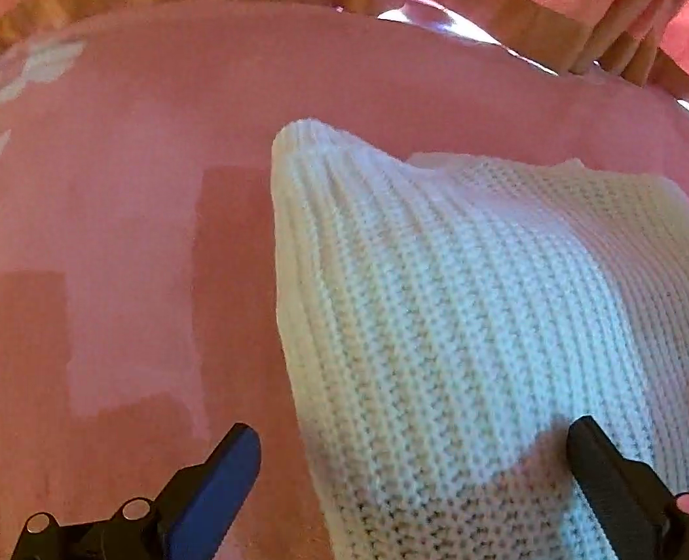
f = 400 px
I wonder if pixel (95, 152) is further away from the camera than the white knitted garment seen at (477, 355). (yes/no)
Yes
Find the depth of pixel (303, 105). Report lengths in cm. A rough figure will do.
28 cm
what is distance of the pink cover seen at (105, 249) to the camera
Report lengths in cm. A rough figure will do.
18 cm
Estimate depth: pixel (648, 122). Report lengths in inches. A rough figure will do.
15 in
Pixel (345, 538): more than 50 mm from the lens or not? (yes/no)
Yes
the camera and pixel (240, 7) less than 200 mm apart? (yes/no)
No
